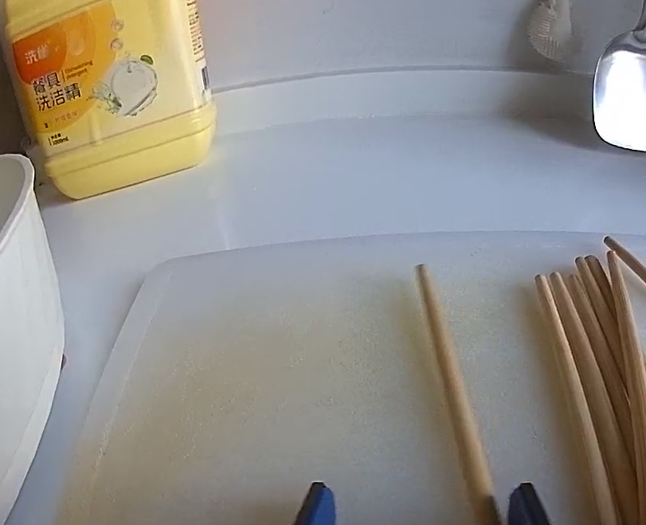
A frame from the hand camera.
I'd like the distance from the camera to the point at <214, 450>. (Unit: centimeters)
14.2 cm
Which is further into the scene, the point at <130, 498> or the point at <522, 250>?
the point at <522, 250>
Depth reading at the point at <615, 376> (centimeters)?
13.2 cm
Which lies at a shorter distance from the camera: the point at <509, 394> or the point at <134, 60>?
the point at <509, 394>
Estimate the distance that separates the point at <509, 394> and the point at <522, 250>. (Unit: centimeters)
8.3 cm
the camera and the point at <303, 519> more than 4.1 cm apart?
yep
